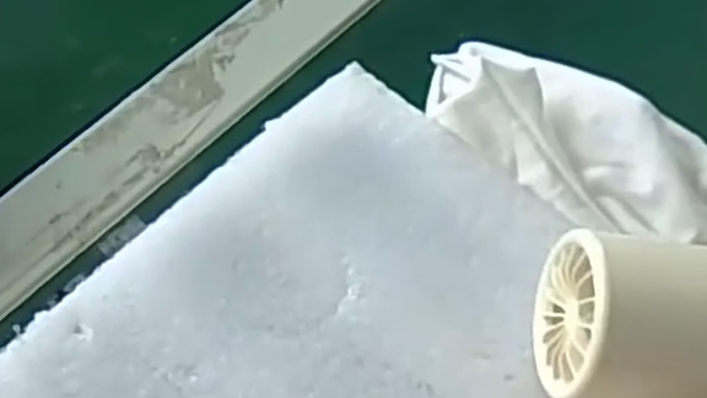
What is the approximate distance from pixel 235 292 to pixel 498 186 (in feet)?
0.363

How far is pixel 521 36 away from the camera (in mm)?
419

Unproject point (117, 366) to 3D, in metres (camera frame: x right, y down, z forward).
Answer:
(-0.078, 0.056, 0.287)

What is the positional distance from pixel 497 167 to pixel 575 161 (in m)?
0.029

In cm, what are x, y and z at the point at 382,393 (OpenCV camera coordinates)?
(0.7, 6.3, 30.4)

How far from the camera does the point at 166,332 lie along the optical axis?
296 millimetres

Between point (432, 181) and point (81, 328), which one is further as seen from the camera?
point (432, 181)

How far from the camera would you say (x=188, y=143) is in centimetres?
36.5

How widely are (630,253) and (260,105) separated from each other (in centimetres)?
16.5

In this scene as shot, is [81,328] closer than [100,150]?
Yes

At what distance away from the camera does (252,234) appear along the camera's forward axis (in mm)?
321

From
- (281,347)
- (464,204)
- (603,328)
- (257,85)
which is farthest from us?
(257,85)

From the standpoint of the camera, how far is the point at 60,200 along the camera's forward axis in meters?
0.342

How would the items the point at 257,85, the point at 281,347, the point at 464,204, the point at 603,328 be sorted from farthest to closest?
the point at 257,85 > the point at 464,204 > the point at 281,347 > the point at 603,328

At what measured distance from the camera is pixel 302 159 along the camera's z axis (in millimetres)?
338

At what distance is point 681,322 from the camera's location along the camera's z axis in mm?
276

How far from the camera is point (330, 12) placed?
1.341 ft

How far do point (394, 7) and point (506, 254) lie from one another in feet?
0.461

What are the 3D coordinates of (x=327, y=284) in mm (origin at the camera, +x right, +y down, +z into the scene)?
(-11, 30, 319)

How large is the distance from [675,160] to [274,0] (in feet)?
0.587

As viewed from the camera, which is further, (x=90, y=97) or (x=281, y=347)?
(x=90, y=97)

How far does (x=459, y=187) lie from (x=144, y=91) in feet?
0.452

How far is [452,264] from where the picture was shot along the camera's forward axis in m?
0.333
